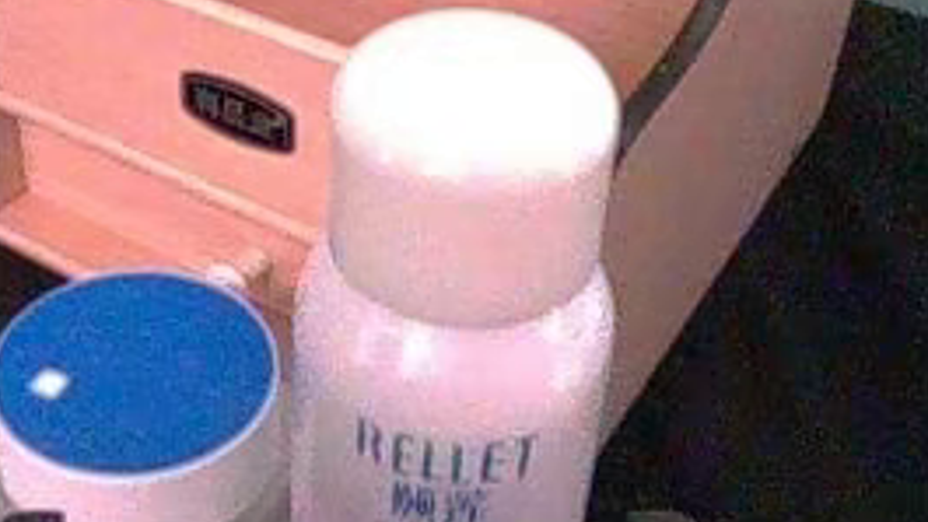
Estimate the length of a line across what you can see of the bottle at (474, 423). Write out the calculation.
Actual span: about 4.1 cm
Edge pixels: (293, 418), (601, 428)
Apparent span = sqrt((601 - 293)^2 + (428 - 418)^2) = 308 px
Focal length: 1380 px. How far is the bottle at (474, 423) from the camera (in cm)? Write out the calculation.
Depth = focal length * actual span / apparent span = 1380 * 4.1 / 308 = 18.4 cm
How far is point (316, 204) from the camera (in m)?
0.297
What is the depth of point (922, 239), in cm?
36.4
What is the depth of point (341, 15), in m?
0.344
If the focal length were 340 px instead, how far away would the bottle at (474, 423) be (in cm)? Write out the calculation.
Depth = focal length * actual span / apparent span = 340 * 4.1 / 308 = 4.5 cm
